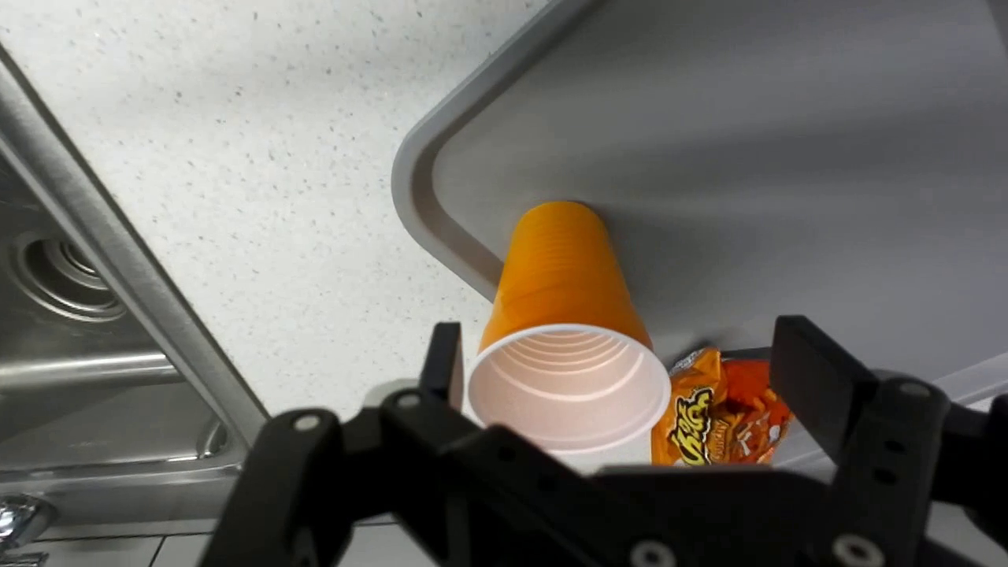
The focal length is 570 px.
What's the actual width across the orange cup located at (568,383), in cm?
roughly 7.8 cm
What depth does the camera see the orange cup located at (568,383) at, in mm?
roughly 310 mm
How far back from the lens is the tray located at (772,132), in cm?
roughly 29.9 cm
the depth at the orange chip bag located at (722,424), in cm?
roughly 36.6 cm
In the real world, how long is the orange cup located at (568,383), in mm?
roughly 112 mm
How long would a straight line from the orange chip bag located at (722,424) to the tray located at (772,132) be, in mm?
roughly 181 mm
